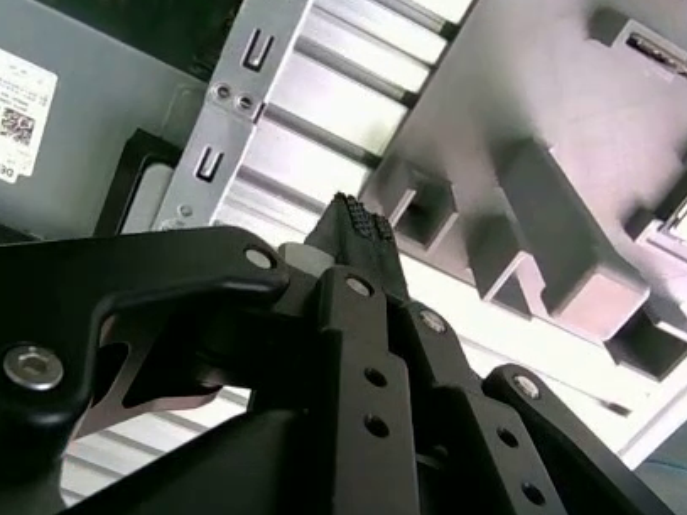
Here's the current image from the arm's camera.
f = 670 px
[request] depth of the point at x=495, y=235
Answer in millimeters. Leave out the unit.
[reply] 390
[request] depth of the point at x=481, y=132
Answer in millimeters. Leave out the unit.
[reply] 369
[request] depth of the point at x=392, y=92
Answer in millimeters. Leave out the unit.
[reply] 367
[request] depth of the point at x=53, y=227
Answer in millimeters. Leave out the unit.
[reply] 228
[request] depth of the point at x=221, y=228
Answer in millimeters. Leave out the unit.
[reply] 118
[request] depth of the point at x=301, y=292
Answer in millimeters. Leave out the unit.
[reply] 121
